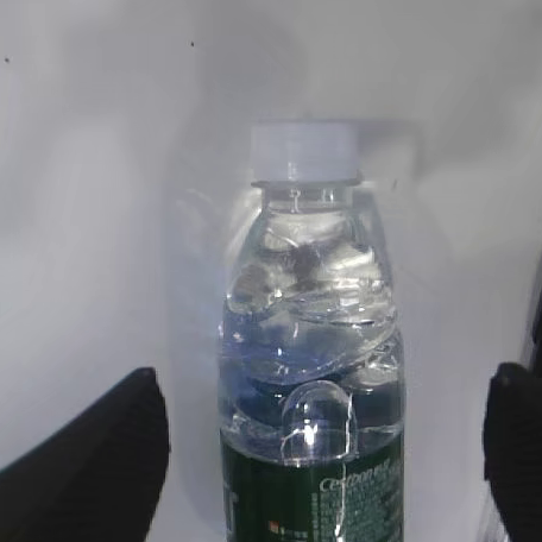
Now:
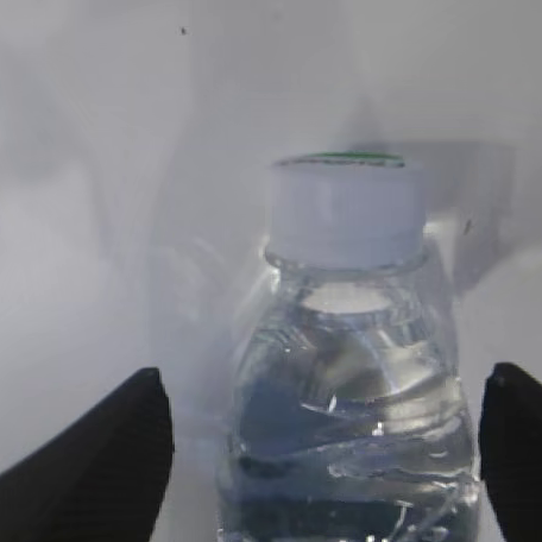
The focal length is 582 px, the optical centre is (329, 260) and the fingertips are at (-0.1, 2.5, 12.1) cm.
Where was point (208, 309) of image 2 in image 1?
[207, 247]
